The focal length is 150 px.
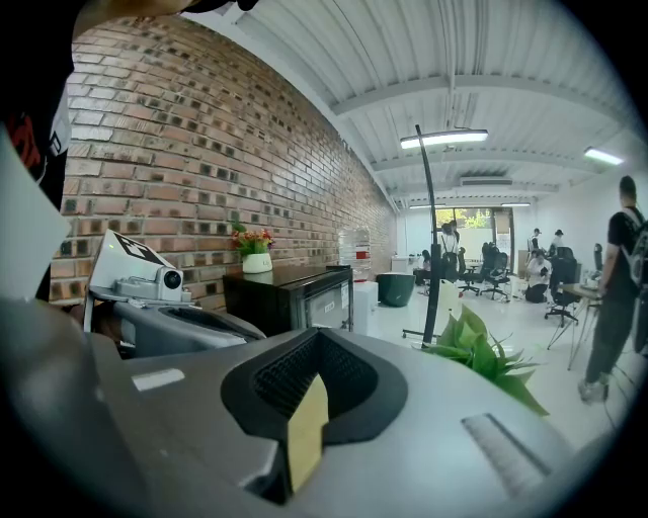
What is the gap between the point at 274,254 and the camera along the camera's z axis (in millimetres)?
819

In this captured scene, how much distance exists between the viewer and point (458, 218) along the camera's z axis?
3767 millimetres

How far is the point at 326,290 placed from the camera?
48.2 centimetres

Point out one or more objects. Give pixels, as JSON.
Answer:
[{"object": "plant", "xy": [486, 353]}]

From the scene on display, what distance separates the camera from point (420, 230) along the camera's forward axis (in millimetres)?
4048

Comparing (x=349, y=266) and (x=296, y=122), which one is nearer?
(x=349, y=266)

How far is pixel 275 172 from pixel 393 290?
2526mm

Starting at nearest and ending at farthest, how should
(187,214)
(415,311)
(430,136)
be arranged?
1. (187,214)
2. (430,136)
3. (415,311)

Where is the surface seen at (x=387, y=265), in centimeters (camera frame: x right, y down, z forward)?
(164.4, 33.2, 376.3)

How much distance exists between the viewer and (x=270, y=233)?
2.608ft

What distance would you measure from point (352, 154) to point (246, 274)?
7.032 feet

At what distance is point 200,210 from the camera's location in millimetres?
489

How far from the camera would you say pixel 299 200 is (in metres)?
0.991

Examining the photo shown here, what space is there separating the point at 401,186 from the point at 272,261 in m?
4.419

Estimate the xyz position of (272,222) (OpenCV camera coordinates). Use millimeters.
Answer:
(-280, -169, 806)

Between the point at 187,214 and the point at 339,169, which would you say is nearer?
the point at 187,214

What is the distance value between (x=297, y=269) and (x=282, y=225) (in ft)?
1.151

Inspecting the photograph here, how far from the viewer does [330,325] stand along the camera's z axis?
49.9cm
